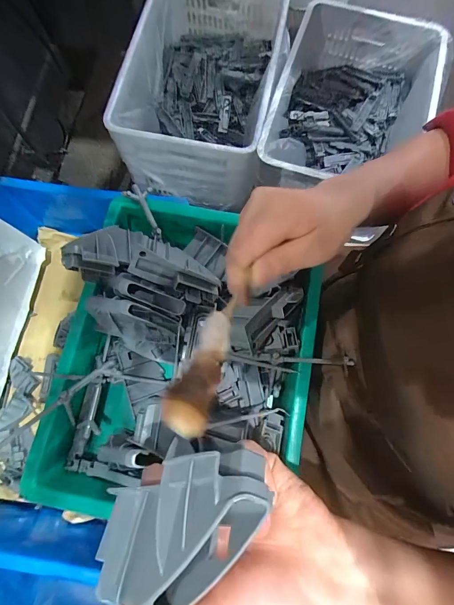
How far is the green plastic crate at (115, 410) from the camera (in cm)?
34.8
